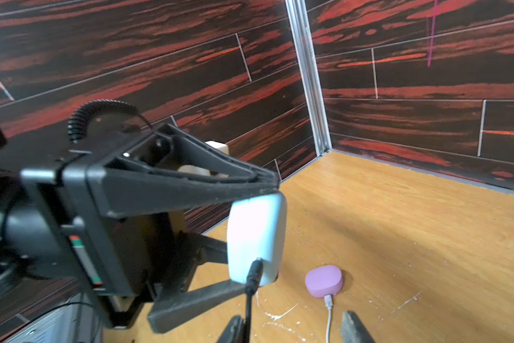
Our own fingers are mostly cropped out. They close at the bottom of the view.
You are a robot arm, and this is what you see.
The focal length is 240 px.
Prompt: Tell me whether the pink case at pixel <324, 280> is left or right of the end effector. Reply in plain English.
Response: Right, judging by the image.

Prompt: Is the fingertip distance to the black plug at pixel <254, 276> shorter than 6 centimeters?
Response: Yes.

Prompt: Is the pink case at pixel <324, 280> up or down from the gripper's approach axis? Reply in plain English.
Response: Shift down.

